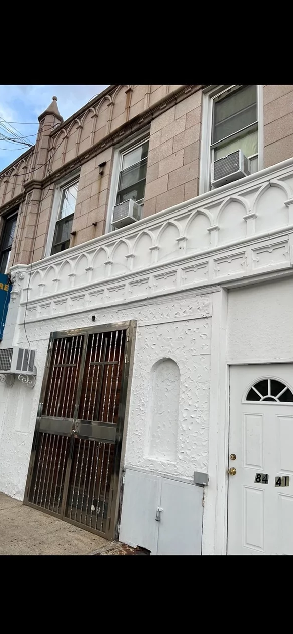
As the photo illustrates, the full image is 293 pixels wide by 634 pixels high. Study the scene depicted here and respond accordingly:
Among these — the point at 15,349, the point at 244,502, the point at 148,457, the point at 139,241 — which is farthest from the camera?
the point at 15,349

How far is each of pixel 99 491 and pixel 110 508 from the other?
330 mm

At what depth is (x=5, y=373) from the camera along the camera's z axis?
7536 millimetres

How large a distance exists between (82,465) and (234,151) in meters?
5.06

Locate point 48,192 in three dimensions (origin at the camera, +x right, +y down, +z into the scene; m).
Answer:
(-2.37, -3.00, 8.93)

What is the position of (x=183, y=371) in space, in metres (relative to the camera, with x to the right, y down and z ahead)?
(0.46, 0.69, 4.66)

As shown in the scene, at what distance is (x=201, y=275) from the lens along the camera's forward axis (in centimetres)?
481

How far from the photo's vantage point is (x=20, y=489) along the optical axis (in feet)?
21.7

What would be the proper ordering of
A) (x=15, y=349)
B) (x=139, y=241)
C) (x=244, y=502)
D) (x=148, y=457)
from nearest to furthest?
(x=244, y=502), (x=148, y=457), (x=139, y=241), (x=15, y=349)

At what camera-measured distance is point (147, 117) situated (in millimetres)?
6620

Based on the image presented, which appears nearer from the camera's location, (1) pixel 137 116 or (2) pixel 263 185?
(2) pixel 263 185

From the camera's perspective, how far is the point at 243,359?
4221 mm

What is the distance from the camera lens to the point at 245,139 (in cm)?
522

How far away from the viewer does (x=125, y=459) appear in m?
5.02

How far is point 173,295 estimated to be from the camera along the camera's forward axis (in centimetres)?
506

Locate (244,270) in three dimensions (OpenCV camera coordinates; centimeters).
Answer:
(114, -55, 435)

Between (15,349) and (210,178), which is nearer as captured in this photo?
(210,178)

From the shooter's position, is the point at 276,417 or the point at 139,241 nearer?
the point at 276,417

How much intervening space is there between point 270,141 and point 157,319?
8.72ft

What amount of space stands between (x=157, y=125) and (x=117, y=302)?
3.15 meters

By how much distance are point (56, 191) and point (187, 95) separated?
4.06m

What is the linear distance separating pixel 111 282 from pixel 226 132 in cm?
283

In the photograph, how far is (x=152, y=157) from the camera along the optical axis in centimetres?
621
